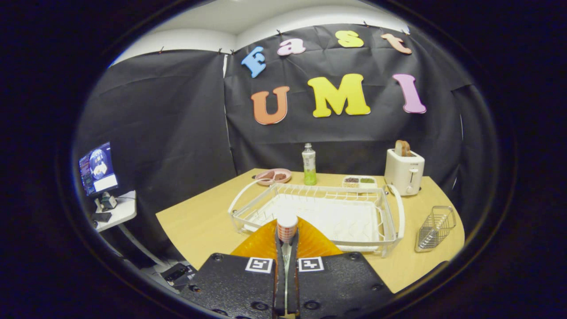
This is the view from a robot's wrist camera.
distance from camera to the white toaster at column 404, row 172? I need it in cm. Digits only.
38.3
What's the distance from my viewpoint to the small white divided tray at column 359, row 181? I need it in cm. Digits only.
62.2
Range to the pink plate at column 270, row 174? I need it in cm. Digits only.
81.2
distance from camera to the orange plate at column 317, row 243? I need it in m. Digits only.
0.088
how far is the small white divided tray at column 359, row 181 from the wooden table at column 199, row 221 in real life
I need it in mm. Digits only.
700
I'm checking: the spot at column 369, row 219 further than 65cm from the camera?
no
